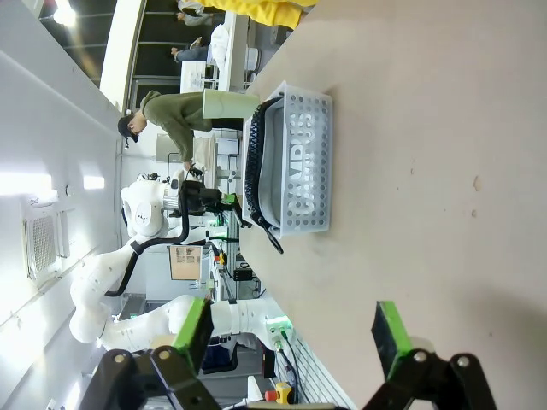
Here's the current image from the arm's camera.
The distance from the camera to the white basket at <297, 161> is 42.6 centimetres.
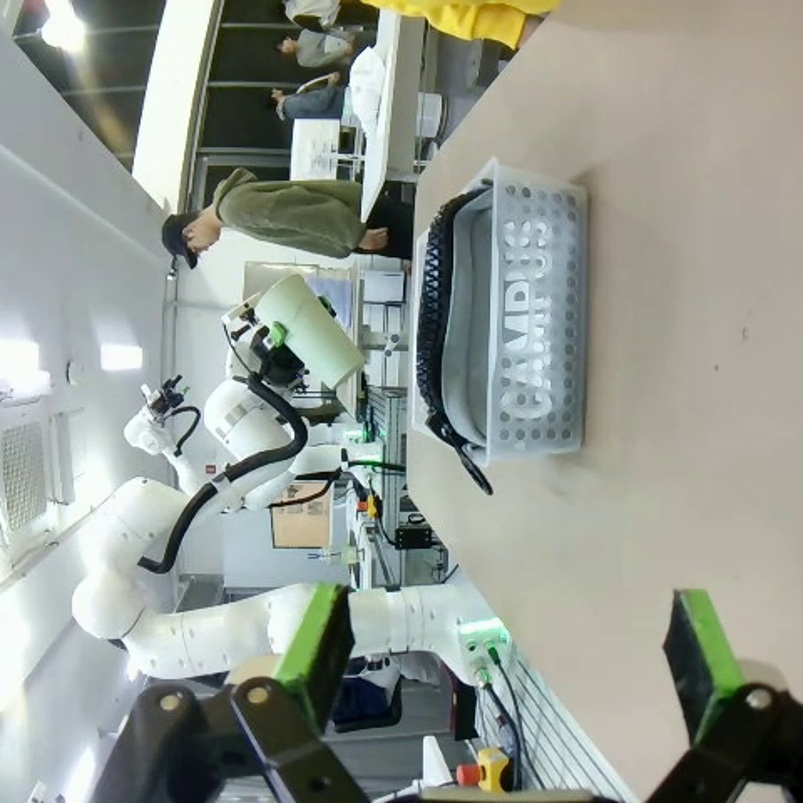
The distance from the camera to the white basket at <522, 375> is 42.7 centimetres.
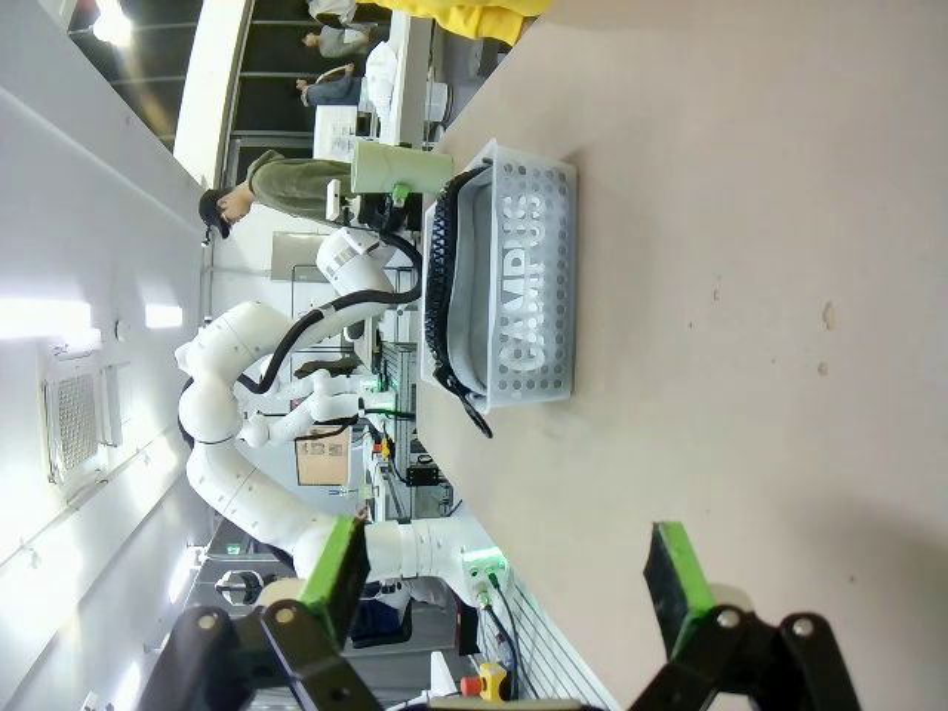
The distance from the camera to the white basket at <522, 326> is 42.6 centimetres.
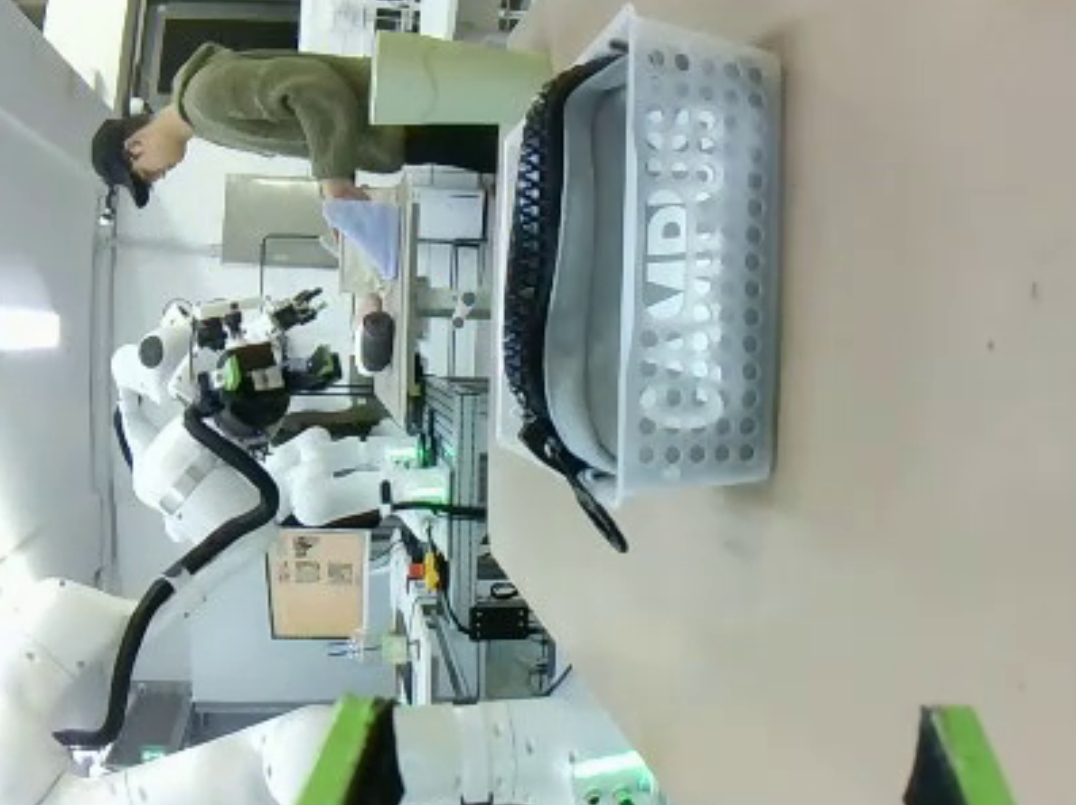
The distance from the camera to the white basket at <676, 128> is 41.3 centimetres.
